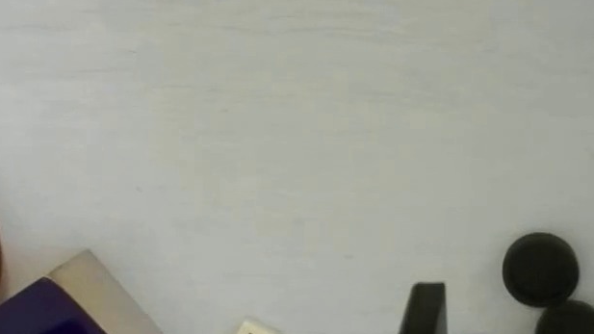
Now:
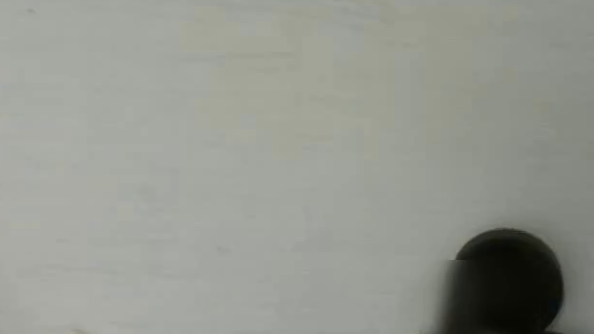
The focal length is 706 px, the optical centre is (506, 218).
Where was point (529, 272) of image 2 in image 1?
[555, 260]
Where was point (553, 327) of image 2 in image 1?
[573, 297]
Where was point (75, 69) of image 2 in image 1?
[251, 145]
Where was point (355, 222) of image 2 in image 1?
[437, 233]
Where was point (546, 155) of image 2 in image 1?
[562, 182]
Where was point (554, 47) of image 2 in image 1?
[563, 113]
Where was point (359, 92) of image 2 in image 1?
[437, 149]
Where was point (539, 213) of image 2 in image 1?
[560, 220]
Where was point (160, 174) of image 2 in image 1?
[306, 209]
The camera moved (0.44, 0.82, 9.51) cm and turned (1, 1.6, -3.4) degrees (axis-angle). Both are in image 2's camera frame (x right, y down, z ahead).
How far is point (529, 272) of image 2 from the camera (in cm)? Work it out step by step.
Match in image 1: (555, 260)
Lens distortion: small
Without the rotation = (555, 260) rotated by (-1, -1.6, 3.4) degrees = (532, 275)
Parallax in x = 532 − 529 = 3 px, too small to triangulate
Depth ≈ 18.8 cm
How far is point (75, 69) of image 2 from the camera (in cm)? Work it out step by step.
Match in image 1: (251, 145)
Lens distortion: small
Without the rotation = (251, 145) rotated by (-1, -1.6, 3.4) degrees = (233, 141)
Parallax in x = 233 − 75 = 158 px
Pixels from centre = 233 − 506 = -273 px
Depth = (focal length × move right − pixels from centre × move ahead) ÷ parallax = (706 × 0.44 − (-273) × 9.51) ÷ 158 = (310.64 − (-2596.23)) ÷ 158 = 2906.87 ÷ 158 = 18.4 cm
